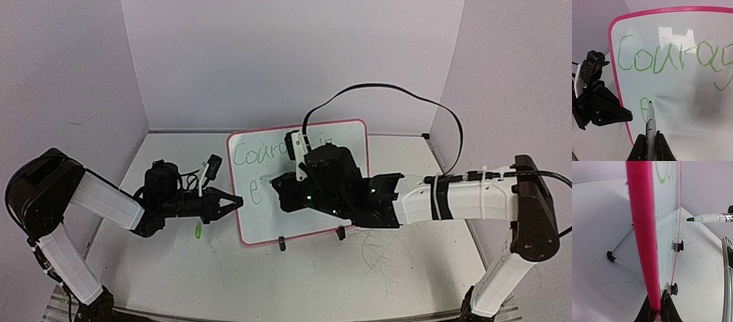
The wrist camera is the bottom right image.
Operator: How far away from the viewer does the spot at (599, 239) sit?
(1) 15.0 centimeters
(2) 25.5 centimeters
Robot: 2
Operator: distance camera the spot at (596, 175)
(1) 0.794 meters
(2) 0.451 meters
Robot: 2
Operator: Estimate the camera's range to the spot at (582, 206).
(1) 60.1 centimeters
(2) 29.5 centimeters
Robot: 2
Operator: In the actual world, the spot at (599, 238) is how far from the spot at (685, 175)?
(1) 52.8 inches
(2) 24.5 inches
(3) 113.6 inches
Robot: 2
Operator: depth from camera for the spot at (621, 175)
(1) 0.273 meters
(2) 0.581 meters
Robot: 2
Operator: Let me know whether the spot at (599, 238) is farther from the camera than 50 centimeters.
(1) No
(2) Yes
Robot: 1
